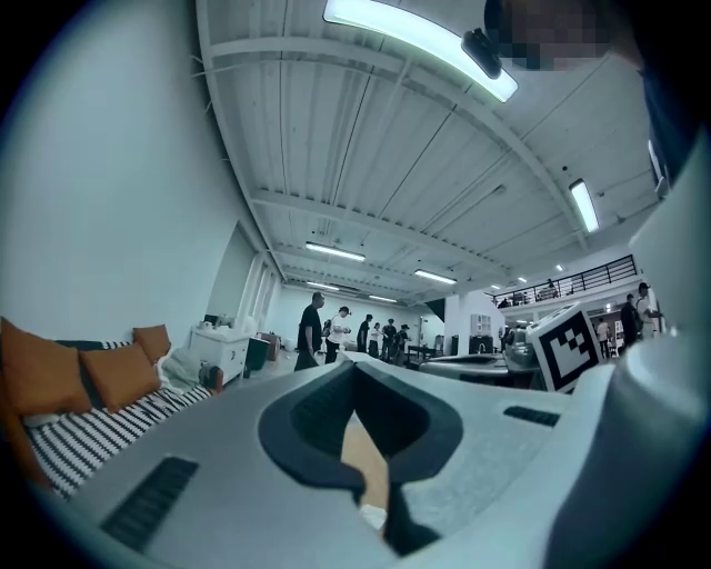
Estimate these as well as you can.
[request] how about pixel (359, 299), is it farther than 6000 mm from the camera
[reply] no
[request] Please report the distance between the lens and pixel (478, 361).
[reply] I'd estimate 16.5 cm.
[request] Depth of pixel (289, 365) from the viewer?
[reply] 397.0 cm.
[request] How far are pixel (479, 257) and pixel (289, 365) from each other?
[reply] Close to 518.9 cm.
